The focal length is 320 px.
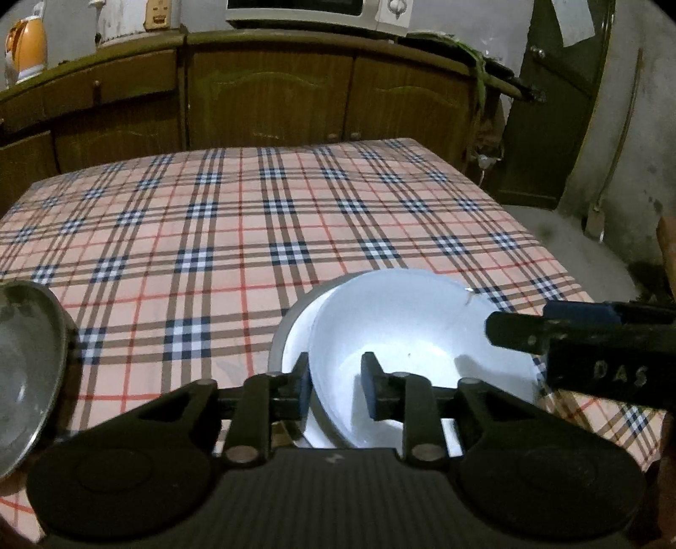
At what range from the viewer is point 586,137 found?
147.5 cm

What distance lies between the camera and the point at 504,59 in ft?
3.303

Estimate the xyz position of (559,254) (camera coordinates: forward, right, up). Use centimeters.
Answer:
(140.2, 121.6, 18.8)

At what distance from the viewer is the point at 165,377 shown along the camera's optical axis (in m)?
0.204

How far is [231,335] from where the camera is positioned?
239 millimetres

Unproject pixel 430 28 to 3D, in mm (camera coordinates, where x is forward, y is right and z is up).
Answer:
(907, 379, 1049)

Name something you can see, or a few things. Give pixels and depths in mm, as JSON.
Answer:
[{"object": "white bowl", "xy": [414, 338], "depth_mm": 198}]

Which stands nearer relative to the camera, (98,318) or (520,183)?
(98,318)

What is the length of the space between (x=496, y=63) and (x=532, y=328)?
3.073 feet

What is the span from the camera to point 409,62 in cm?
61.3

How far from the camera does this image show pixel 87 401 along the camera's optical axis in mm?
173

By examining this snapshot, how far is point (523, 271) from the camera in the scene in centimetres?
36.1

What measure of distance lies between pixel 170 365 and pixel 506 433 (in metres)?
0.226

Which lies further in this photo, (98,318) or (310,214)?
(310,214)

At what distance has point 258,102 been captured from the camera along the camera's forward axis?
617 millimetres

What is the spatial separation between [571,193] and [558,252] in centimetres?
78.9

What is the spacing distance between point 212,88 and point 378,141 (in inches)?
16.26

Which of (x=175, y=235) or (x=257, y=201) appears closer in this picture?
(x=175, y=235)
